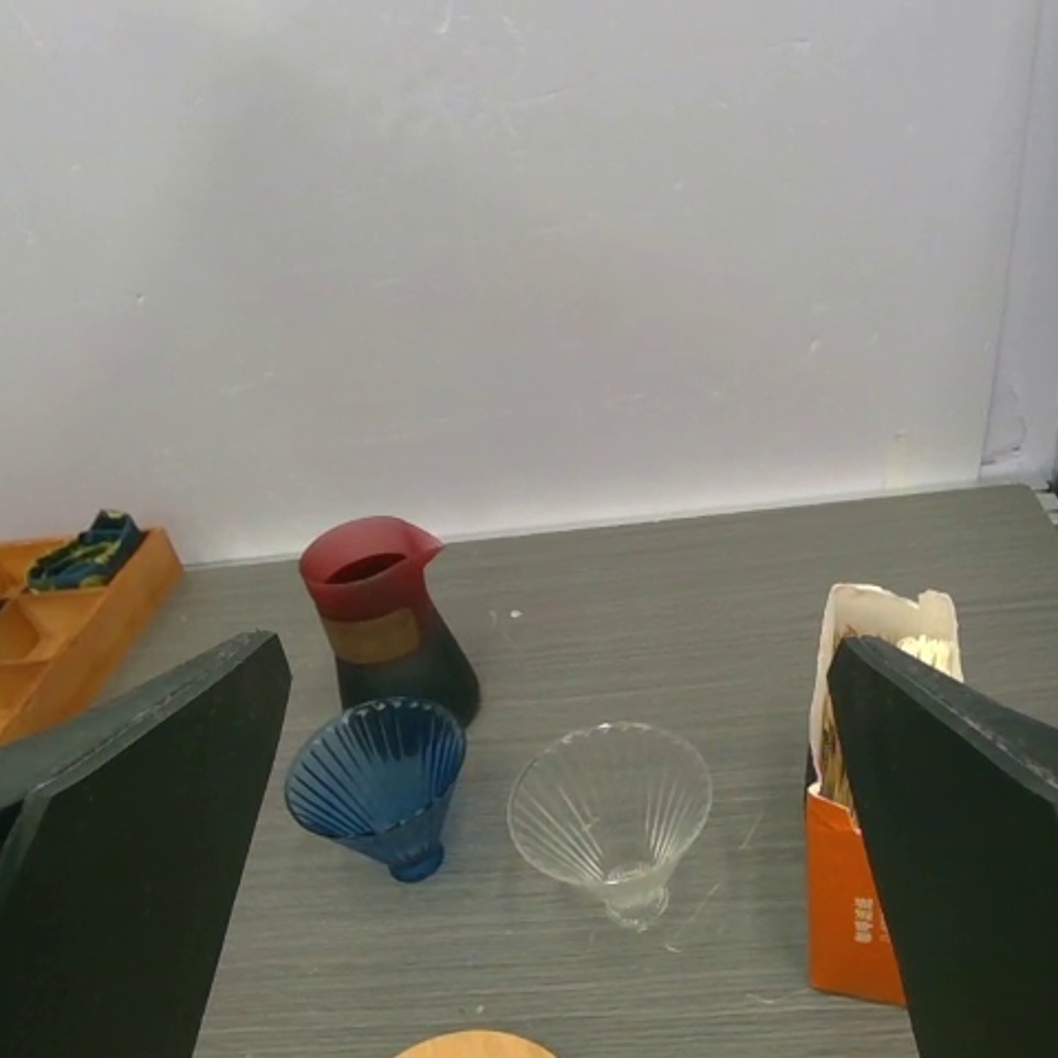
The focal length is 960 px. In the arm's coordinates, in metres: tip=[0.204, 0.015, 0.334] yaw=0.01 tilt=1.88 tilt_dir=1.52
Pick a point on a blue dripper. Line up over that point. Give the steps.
Blue dripper: pixel (373, 785)
Where the gripper would land: below the image
Error right in the image ~ -0.152 m
Error up in the image ~ 0.251 m
Image right, in the arm's axes = (cos(yaw), sin(yaw)) = (cos(0.01), sin(0.01)) = (1.000, 0.010)
Image up, in the arm's axes = (-sin(yaw), cos(yaw)) = (-0.010, 1.000)
Move = error right * image right + error up * image up = -0.152 * (1.000, 0.010) + 0.251 * (-0.010, 1.000) = (-0.155, 0.249) m
Target = tip + move = (0.204, 0.015) + (-0.155, 0.249) = (0.049, 0.264) m
Distance to move = sqrt((-0.155)**2 + 0.249**2) = 0.293 m
Lined up already (within 0.02 m)? 0.293 >= 0.02, so no
